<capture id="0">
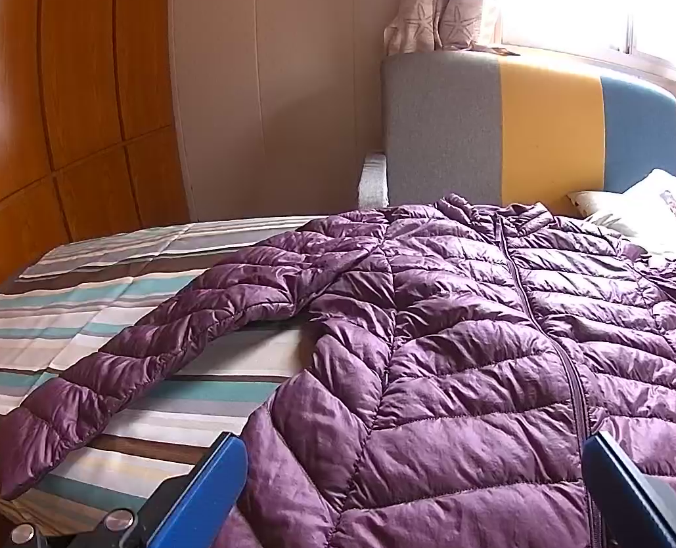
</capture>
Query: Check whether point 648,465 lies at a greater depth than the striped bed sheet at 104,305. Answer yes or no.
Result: No.
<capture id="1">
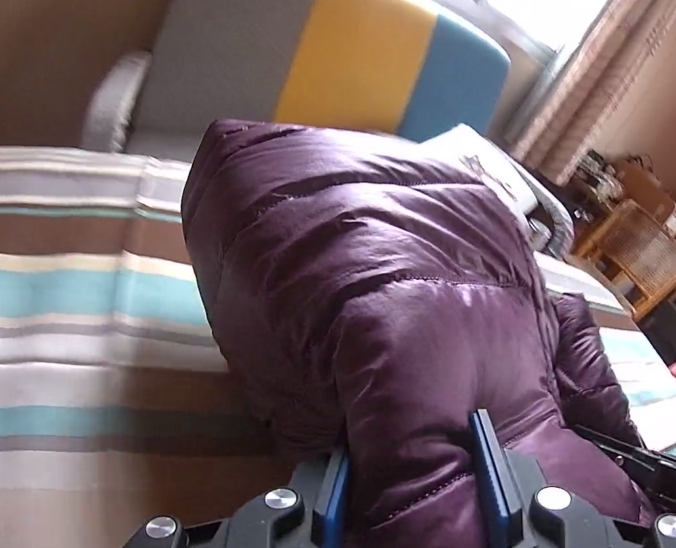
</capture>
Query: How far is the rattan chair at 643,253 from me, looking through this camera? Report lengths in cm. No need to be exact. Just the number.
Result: 131
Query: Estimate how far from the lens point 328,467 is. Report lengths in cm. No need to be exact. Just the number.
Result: 9
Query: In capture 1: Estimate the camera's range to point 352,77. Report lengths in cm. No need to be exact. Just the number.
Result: 99
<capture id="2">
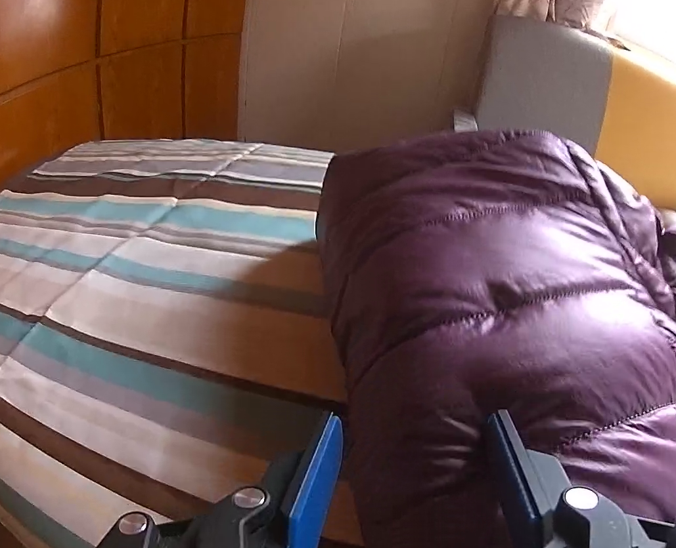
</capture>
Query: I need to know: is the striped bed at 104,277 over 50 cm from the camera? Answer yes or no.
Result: No.
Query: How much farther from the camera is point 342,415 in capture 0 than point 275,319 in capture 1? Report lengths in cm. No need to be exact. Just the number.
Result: 13
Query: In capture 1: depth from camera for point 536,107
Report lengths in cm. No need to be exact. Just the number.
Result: 142
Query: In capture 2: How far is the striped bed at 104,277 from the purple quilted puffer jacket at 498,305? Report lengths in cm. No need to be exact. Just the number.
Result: 31
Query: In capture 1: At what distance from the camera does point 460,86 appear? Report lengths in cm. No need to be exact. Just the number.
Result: 114
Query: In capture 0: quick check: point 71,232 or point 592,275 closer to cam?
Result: point 592,275
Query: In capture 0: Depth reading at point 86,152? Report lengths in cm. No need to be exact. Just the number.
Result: 107
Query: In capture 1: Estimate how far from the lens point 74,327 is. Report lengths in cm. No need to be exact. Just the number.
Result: 17
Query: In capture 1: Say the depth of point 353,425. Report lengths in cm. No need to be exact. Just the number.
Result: 9
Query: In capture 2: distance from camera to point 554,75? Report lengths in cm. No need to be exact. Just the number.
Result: 91
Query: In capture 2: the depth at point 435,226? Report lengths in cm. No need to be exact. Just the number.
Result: 18
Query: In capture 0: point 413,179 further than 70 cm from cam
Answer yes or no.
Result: Yes.
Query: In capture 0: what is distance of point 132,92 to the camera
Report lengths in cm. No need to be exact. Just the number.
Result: 126
